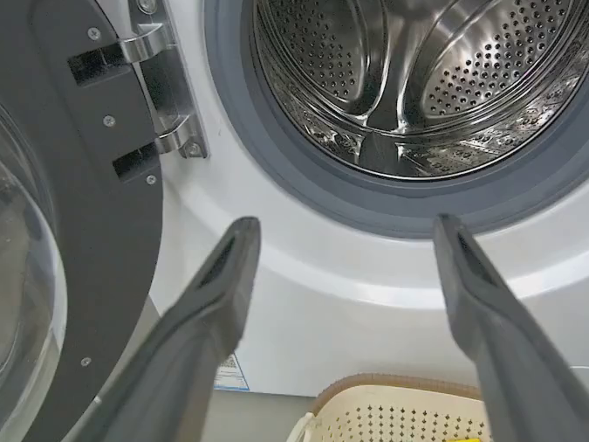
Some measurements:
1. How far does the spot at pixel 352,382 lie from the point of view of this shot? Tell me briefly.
About 47.6 cm.
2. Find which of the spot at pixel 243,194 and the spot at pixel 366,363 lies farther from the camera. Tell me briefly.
The spot at pixel 366,363.
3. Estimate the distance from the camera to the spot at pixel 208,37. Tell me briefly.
About 33.1 cm.
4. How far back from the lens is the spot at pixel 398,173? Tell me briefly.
Estimated at 47.6 cm.
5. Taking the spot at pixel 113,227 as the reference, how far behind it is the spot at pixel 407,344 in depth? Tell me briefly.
It's 14.1 cm deeper.
